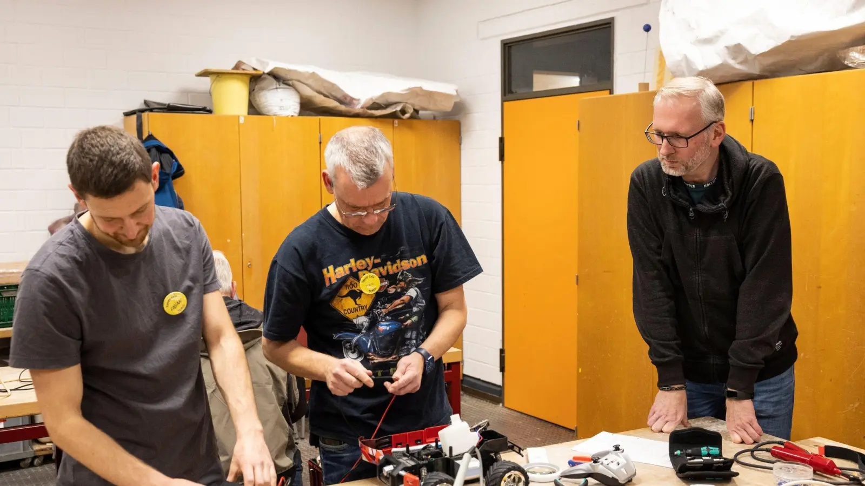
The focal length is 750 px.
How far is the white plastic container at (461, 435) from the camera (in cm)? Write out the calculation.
Endpoints: (451, 416), (477, 443)
Physical size ≈ 8.4 cm
Size in pixels = √((477 − 451)² + (443 − 416)²) = 37 px
Distance = focal length × physical size ÷ size in pixels = 750 × 8.4 ÷ 37 = 170.3 cm
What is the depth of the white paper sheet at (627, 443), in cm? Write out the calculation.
Endpoints: (571, 448), (671, 464)
Physical size ≈ 25.6 cm
Size in pixels = √((671 − 571)² + (464 − 448)²) = 101 px
Distance = focal length × physical size ÷ size in pixels = 750 × 25.6 ÷ 101 = 190.1 cm
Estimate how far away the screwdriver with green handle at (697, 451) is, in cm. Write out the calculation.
Endpoints: (674, 451), (720, 451)
Physical size ≈ 10.8 cm
Size in pixels = 720 − 674 = 46 px
Distance = focal length × physical size ÷ size in pixels = 750 × 10.8 ÷ 46 = 176.1 cm
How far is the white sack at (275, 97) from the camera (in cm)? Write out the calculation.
Endpoints: (249, 95), (299, 95)
Physical size ≈ 31.8 cm
Size in pixels = 299 − 249 = 50 px
Distance = focal length × physical size ÷ size in pixels = 750 × 31.8 ÷ 50 = 477.0 cm
